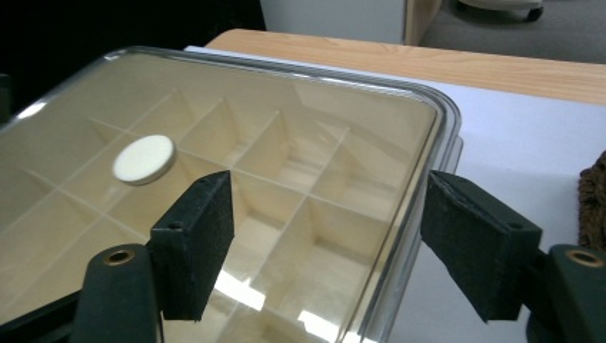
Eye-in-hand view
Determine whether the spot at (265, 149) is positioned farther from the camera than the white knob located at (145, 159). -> yes
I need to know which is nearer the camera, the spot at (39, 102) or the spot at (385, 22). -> spot at (39, 102)
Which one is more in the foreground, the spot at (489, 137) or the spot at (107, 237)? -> spot at (107, 237)
